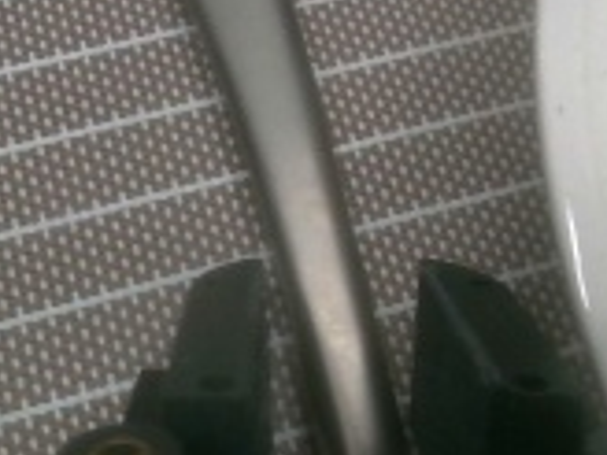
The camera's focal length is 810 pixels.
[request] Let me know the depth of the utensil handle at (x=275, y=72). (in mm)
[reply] Approximately 120 mm.
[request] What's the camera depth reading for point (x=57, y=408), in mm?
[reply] It's about 106 mm away.
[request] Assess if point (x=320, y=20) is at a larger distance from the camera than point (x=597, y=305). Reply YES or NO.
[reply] YES
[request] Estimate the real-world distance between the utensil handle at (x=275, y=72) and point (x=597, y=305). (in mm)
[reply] Looks like 59 mm.
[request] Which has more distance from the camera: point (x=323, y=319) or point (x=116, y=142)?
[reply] Point (x=116, y=142).
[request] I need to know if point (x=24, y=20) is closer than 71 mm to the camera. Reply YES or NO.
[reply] NO
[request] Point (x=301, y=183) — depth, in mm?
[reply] About 105 mm from the camera.
